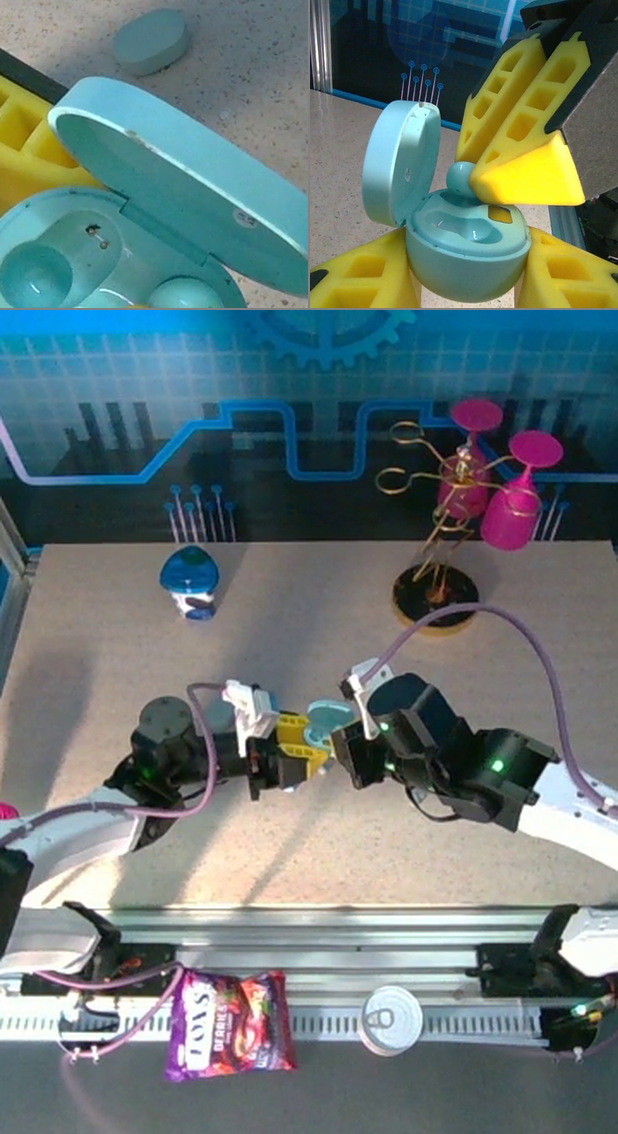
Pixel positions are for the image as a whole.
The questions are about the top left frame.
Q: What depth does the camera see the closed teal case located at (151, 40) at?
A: 37.9cm
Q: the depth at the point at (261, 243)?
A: 9.6cm
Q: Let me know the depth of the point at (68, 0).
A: 45.0cm
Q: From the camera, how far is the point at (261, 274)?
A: 10.1cm
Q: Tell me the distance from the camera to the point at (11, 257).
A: 10.2cm
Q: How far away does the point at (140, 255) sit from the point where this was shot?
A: 10.3cm
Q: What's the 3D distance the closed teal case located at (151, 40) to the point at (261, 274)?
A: 30.0cm
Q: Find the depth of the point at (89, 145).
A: 10.0cm
